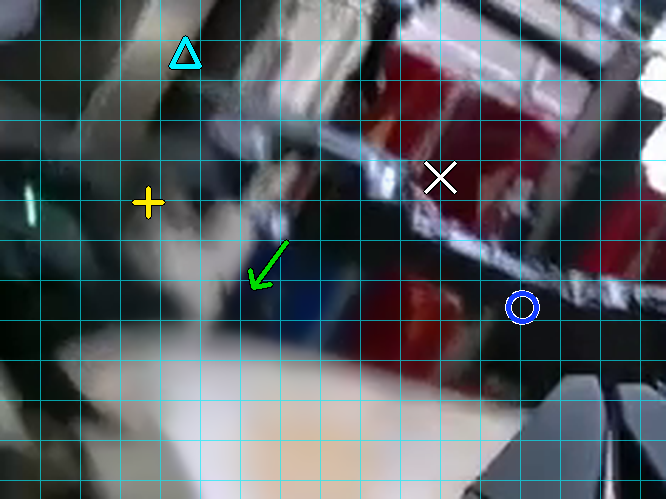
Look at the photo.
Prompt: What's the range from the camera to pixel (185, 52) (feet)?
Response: 9.9

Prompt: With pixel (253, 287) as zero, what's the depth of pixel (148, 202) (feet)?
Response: -6.1

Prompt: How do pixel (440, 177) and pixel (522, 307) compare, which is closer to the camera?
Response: pixel (522, 307)

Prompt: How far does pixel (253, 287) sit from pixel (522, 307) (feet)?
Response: 5.2

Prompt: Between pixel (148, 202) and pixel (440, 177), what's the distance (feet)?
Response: 5.9

